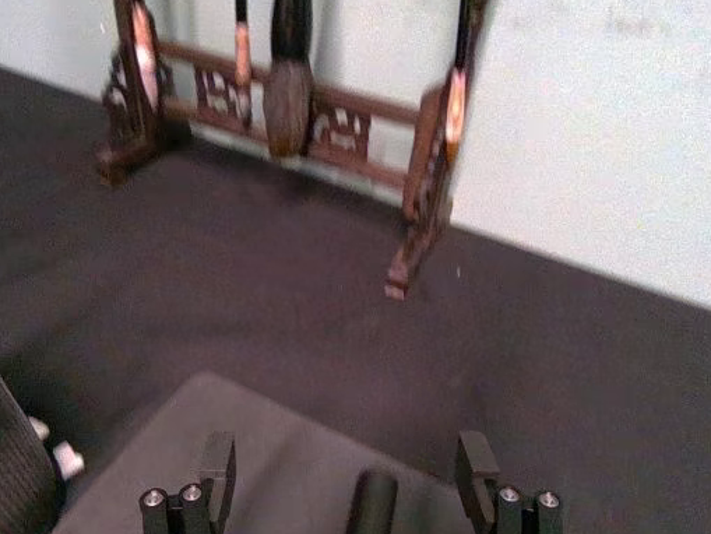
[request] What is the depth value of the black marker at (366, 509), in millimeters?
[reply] Roughly 235 millimeters from the viewpoint.
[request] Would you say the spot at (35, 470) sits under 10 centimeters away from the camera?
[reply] No
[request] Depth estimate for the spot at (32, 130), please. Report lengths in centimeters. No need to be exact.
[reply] Roughly 49 centimeters from the viewpoint.
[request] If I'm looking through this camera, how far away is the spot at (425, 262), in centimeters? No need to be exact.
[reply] I'd estimate 39 centimeters.
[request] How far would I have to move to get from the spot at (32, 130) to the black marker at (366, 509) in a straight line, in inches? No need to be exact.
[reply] Around 18 inches.
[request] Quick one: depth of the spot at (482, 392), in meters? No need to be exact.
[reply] Its depth is about 0.31 meters.
